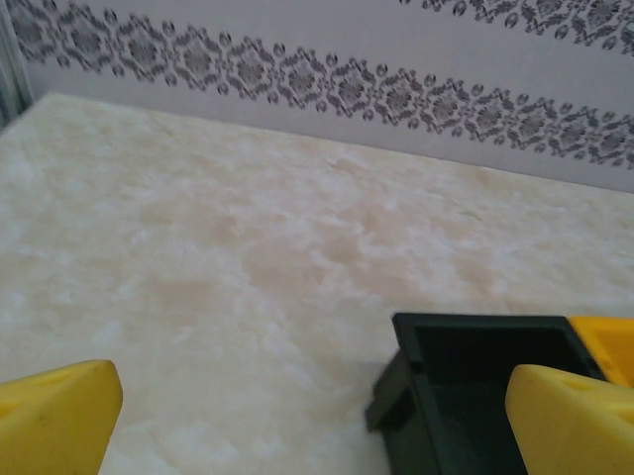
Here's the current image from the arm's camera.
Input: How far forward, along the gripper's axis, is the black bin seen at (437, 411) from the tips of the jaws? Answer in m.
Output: Roughly 0.062 m ahead of the tips.
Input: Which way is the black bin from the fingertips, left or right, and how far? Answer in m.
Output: Something like 0.060 m to the right.
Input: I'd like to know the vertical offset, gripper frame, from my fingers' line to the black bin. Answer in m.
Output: 0.083 m down in the tool frame.
